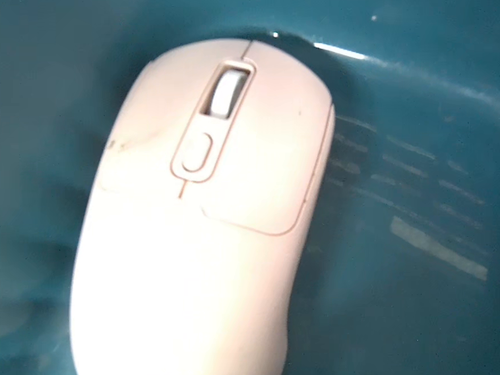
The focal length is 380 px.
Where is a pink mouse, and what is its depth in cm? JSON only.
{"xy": [197, 244], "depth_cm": 9.1}
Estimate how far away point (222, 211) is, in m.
0.093
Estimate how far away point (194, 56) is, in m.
0.108
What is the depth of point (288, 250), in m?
0.099
